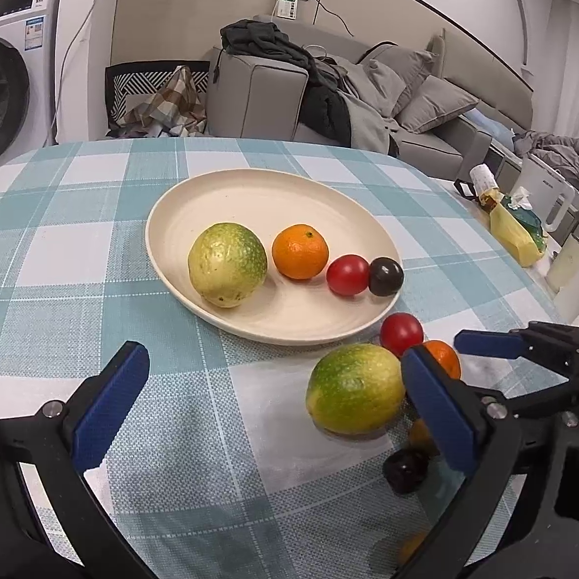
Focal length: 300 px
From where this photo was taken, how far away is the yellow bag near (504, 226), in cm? The camera is 52.9 cm from the yellow bag near (504, 226).
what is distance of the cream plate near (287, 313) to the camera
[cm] Approximately 19.8 cm.
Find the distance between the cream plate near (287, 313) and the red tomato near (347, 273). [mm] Best guess: 49 mm.
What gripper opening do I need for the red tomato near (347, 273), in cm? It's about 3.0 cm across.
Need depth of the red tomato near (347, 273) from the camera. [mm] About 201 mm from the camera.
